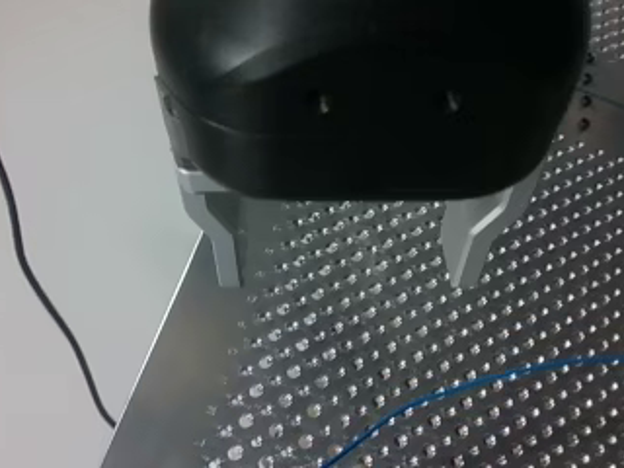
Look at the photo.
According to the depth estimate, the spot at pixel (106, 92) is 55.3 centimetres from the camera.
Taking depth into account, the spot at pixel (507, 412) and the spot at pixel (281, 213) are 21.5 centimetres apart.
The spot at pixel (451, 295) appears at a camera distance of 44.7 centimetres.
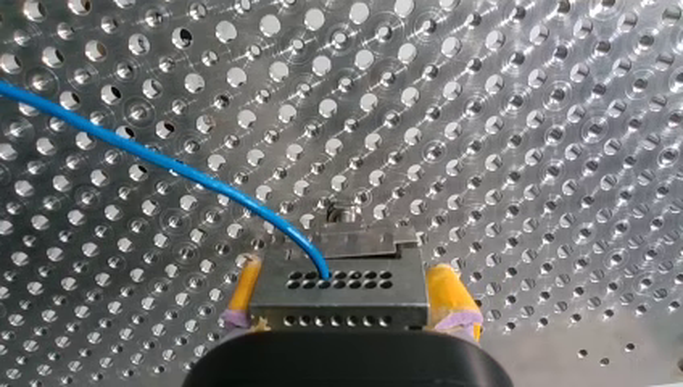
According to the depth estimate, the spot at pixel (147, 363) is 30.2 centimetres from the camera.
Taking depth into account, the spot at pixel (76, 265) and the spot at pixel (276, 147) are 13.3 centimetres apart.
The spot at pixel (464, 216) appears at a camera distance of 26.0 centimetres.
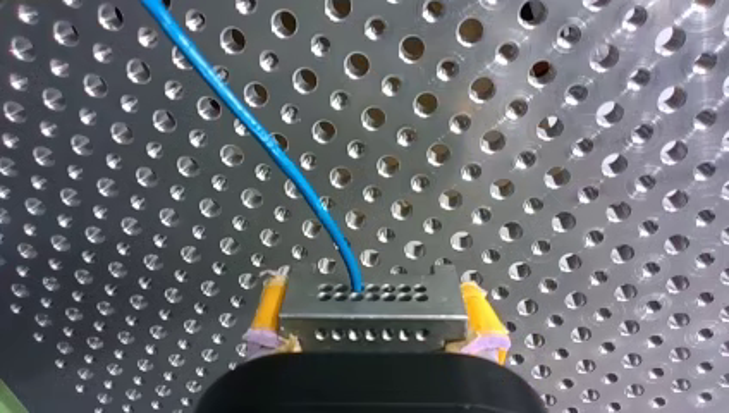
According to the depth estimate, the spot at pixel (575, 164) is 19.1 centimetres from the camera.
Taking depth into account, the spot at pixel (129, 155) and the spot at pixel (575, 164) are 17.5 centimetres apart.
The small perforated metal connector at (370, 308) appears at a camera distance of 11.1 centimetres.
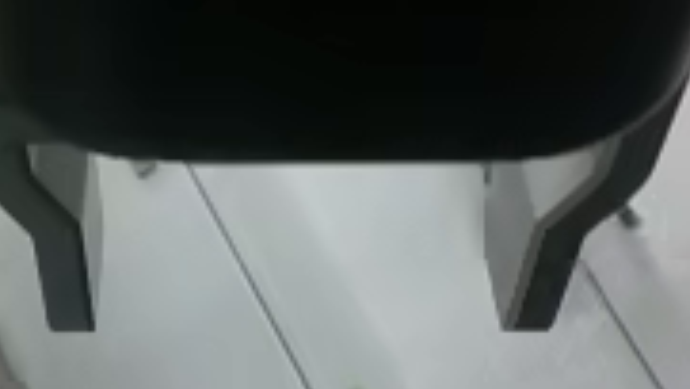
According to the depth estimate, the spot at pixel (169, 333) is 123.3 centimetres from the camera.
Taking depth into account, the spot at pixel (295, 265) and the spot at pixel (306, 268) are 1.9 centimetres apart.
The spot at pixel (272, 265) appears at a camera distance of 126.0 centimetres.
